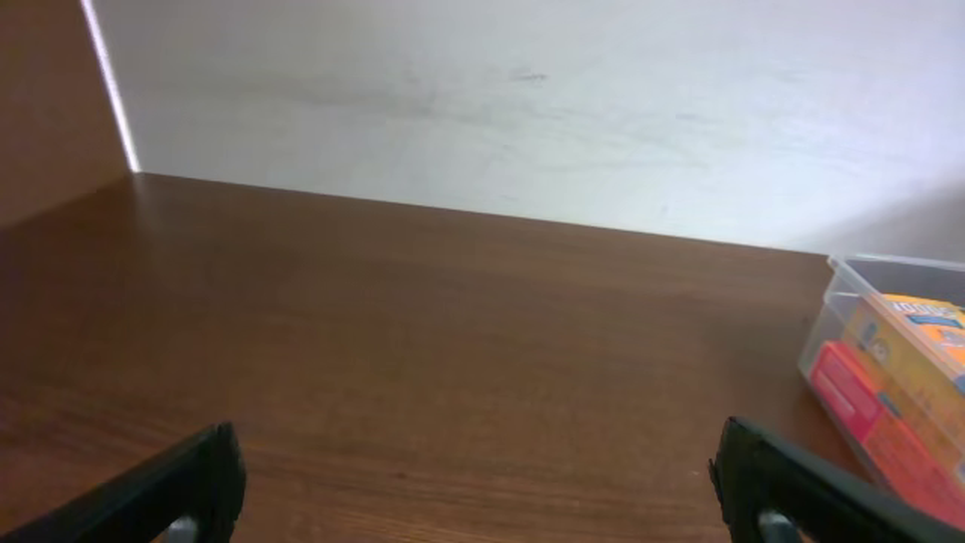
Ignoring left-right and up-down, how far ahead of the fingers along the gripper's pointing direction is the container at (882, 356)? 195 mm
Left/right offset of the container at (882, 356) with respect to the end effector? 264 mm to the right
